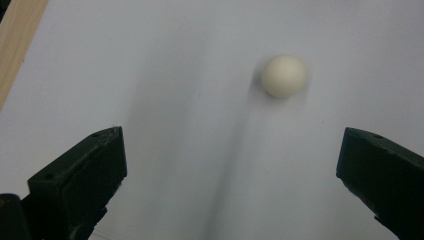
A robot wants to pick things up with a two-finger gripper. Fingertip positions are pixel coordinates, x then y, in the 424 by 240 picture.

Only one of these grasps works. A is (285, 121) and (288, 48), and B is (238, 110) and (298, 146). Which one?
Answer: A

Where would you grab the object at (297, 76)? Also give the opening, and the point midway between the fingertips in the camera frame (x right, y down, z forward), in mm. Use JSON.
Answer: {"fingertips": [[251, 73], [311, 93]], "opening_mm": 62, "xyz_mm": [69, -37, 218]}

